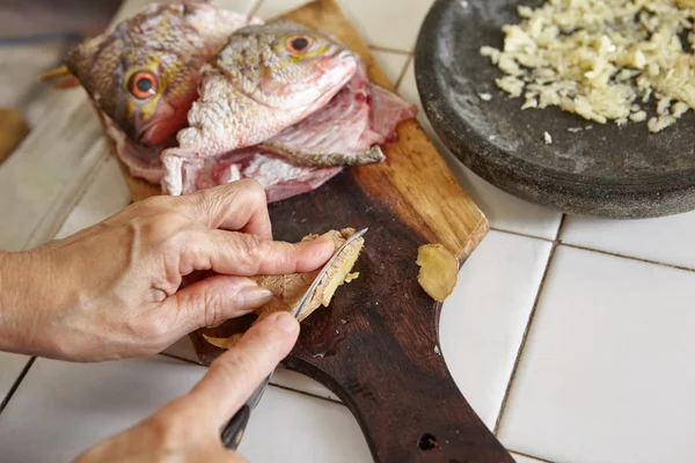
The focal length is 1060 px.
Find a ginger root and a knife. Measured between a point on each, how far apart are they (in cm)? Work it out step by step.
Ginger root: at (302, 283), depth ≈ 56.8 cm
Knife: at (255, 397), depth ≈ 50.2 cm
Difference across the image ≈ 5.5 cm
Depth difference = 56.8 - 50.2 = 6.6 cm
Total distance = √(difference across the image² + depth difference²) = √(5.5² + 6.6²) = 8.6 cm
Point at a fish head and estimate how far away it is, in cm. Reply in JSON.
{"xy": [286, 65], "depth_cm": 64.9}
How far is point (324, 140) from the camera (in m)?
0.660
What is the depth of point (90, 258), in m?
0.535
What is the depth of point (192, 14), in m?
0.698
